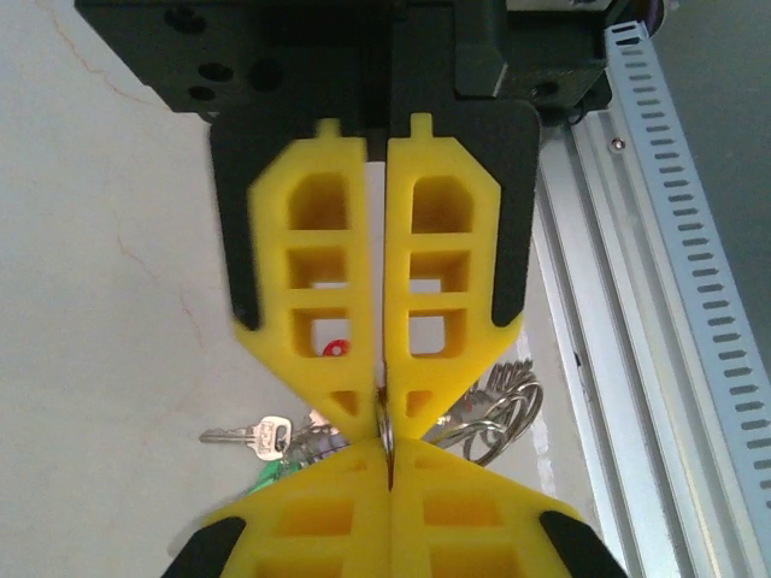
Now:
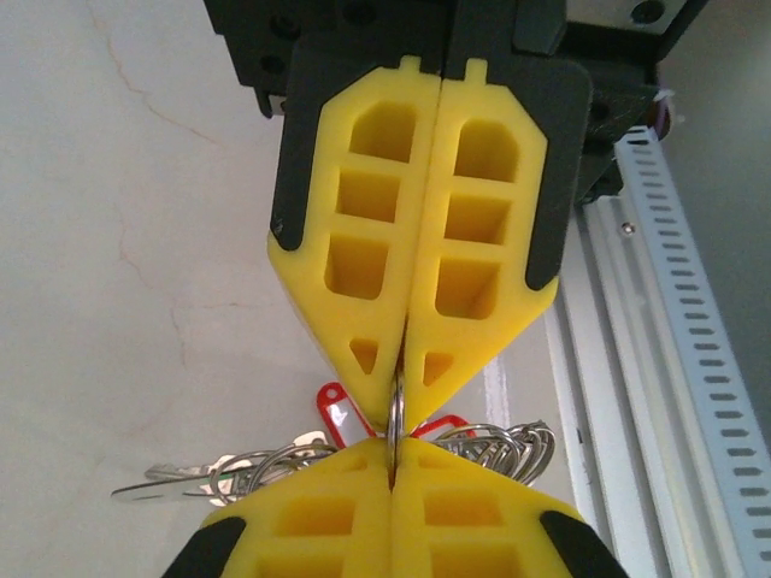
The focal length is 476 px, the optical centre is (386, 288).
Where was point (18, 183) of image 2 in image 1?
[7, 191]
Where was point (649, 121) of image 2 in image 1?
[638, 16]
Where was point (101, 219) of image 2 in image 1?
[95, 216]
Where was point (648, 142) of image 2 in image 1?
[639, 40]
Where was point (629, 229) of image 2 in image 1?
[620, 145]
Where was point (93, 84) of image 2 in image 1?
[52, 71]
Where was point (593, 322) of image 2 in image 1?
[586, 248]
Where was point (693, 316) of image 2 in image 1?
[687, 227]
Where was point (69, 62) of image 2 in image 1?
[20, 48]
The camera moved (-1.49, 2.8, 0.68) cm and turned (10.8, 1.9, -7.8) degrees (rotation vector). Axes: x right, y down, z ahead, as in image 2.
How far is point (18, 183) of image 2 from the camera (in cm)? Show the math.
Same point in image 1: (7, 191)
Lens distortion: small
Without the rotation = (7, 191) rotated by (-10.8, -1.9, 7.8) degrees = (3, 229)
Disparity in y = 229 - 183 = 46 px
Pixels from centre = 229 - 288 = -59 px
Depth = (focal length * move down - pixels from centre * move ahead) / disparity = (476 * 2.8 - (-59) * 0.68) / 46 = (1332.8 - (-40.12)) / 46 = 1372.92 / 46 = 29.8 cm
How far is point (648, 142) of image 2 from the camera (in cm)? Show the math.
Same point in image 1: (639, 40)
Lens distortion: small
Without the rotation = (639, 40) rotated by (-10.8, -1.9, 7.8) degrees = (626, 179)
Disparity in y = 179 - 142 = 37 px
Pixels from centre = 179 - 288 = -109 px
Depth = (focal length * move down - pixels from centre * move ahead) / disparity = (476 * 2.8 - (-109) * 0.68) / 37 = (1332.8 - (-74.12)) / 37 = 1406.92 / 37 = 38.0 cm
